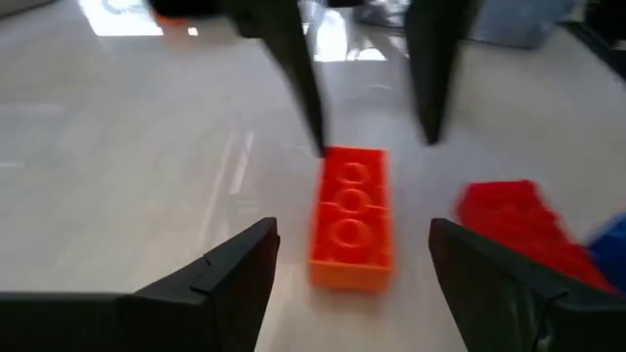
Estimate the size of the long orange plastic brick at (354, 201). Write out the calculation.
Physical span ≈ 6.2 cm
Endpoints: (348, 288), (358, 149)
Span in the image = √((358 - 348)² + (288 - 149)²) = 139 px
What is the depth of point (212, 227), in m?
0.151
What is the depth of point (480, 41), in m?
0.271
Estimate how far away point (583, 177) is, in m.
0.171
